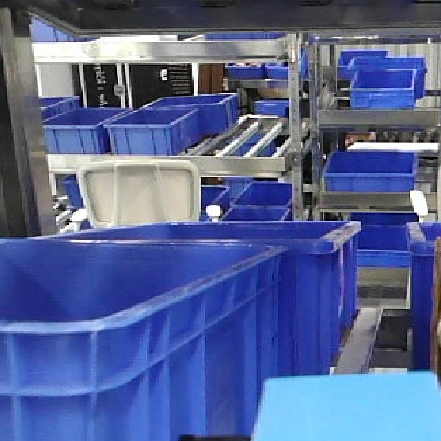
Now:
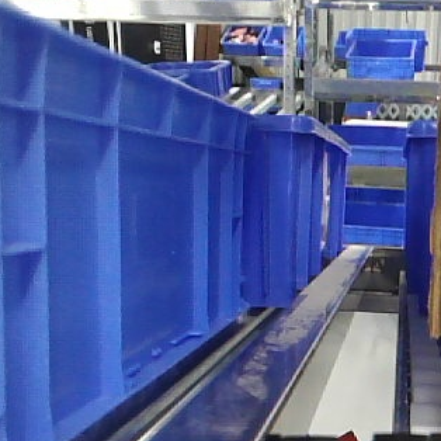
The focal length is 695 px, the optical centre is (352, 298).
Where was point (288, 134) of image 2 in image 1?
[311, 255]
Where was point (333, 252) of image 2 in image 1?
[348, 318]
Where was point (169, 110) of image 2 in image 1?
[231, 289]
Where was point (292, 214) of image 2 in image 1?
[316, 317]
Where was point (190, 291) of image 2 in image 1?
[243, 410]
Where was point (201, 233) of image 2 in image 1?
[250, 363]
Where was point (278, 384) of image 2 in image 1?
out of view
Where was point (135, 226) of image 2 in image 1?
[210, 387]
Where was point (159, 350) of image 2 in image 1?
out of view
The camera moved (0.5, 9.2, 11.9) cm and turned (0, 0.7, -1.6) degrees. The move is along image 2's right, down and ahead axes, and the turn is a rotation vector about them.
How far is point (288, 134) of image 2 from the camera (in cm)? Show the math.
Match in image 1: (311, 255)
Lens distortion: small
Without the rotation = (311, 255) rotated by (0, -0.7, 1.6) degrees = (304, 254)
Disparity in y = 254 - 134 = 120 px
Pixels from centre = 254 - 298 = -44 px
Depth = (focal length * move down - pixels from centre * move ahead) / disparity = (695 * 9.2 - (-44) * 11.9) / 120 = (6394 - (-523.6)) / 120 = 6917.6 / 120 = 57.6 cm
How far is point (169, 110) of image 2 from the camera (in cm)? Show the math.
Match in image 1: (231, 289)
Lens distortion: small
Without the rotation = (231, 289) rotated by (0, -0.7, 1.6) degrees = (223, 285)
Disparity in y = 285 - 110 = 175 px
Pixels from centre = 285 - 298 = -13 px
Depth = (focal length * move down - pixels from centre * move ahead) / disparity = (695 * 9.2 - (-13) * 11.9) / 175 = (6394 - (-154.7)) / 175 = 6548.7 / 175 = 37.4 cm
